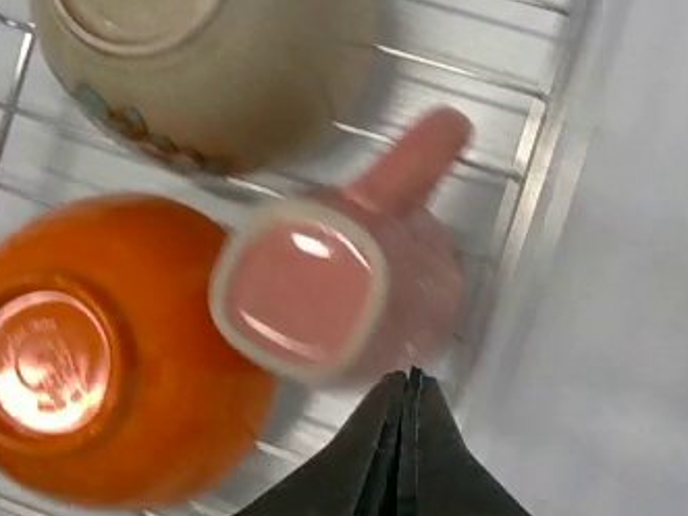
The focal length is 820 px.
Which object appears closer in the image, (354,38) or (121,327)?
(121,327)

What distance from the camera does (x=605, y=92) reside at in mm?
300

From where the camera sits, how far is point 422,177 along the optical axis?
0.227m

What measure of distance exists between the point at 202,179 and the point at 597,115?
157 mm

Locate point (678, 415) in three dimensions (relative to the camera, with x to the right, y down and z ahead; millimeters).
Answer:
(124, 58, 290)

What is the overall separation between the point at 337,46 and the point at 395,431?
18.6 cm

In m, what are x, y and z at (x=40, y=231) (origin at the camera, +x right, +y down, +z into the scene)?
(-0.098, -0.008, 0.279)

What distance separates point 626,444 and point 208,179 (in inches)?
7.60

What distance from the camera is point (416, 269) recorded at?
0.729 feet

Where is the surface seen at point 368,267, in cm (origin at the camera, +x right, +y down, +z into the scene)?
(0.7, 0.2, 20.3)

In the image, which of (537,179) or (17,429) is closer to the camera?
(17,429)

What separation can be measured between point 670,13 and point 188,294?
201mm

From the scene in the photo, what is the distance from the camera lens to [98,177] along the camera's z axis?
0.349m

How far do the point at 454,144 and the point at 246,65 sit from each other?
6.7 cm

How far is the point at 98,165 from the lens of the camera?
34.9 centimetres

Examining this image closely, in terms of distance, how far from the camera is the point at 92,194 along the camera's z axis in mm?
350

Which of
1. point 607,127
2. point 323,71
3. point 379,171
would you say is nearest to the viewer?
point 379,171

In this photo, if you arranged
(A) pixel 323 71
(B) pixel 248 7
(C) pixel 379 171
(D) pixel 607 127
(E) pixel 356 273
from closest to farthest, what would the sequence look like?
(E) pixel 356 273, (C) pixel 379 171, (B) pixel 248 7, (A) pixel 323 71, (D) pixel 607 127

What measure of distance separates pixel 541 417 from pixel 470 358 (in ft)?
0.114

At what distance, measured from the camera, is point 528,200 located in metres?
0.306

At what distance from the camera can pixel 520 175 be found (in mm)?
307

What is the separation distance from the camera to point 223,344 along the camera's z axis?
10.62 inches

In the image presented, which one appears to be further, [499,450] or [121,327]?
[499,450]
